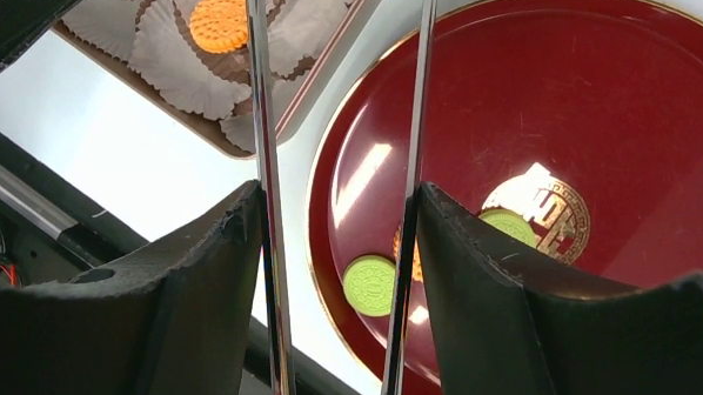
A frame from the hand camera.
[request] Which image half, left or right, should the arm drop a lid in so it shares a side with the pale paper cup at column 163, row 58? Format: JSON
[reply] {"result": "left"}
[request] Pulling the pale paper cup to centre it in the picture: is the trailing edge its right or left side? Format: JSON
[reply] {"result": "left"}
